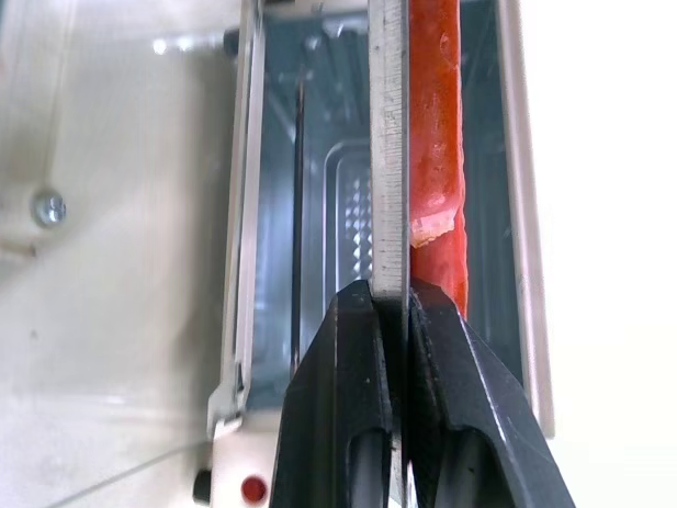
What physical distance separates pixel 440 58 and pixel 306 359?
0.069 m

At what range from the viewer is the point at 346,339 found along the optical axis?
0.066 m

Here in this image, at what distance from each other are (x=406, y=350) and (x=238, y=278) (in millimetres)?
168

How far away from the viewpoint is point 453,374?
0.198 feet

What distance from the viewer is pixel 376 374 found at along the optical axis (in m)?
0.060

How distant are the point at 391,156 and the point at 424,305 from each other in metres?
0.026

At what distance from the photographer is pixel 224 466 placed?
0.220 meters

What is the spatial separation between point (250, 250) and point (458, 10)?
0.548 feet

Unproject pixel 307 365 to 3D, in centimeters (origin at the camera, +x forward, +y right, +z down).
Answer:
(6.4, -0.5, 1.7)

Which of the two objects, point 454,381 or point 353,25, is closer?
point 454,381

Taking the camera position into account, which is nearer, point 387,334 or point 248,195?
point 387,334

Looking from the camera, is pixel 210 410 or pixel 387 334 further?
pixel 210 410

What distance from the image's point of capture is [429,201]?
91 millimetres

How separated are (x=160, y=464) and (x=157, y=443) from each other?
0.040 ft

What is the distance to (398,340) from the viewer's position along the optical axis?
7.1 cm

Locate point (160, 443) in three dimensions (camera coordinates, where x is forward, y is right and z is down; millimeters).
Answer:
(241, -100, 107)

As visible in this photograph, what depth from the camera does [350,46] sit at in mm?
313

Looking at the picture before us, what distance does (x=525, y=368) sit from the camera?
20.7 centimetres

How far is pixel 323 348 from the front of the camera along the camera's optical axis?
6.6 centimetres

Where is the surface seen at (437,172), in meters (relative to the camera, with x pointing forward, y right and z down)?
(0.092, 0.021, -0.017)
